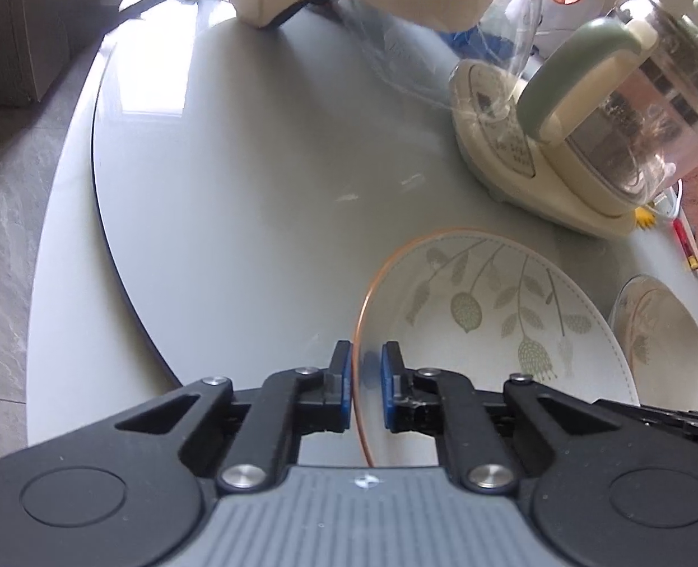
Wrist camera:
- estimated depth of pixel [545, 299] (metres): 0.228
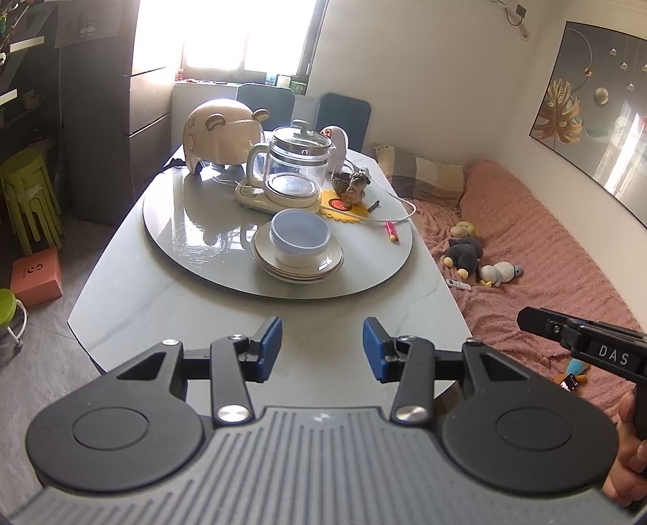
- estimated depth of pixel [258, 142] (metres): 0.850
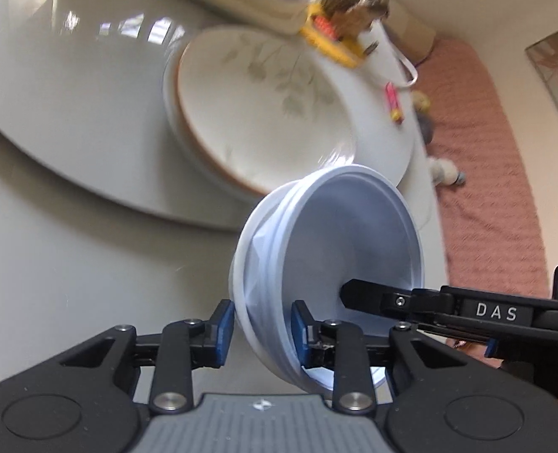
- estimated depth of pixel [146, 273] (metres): 0.234
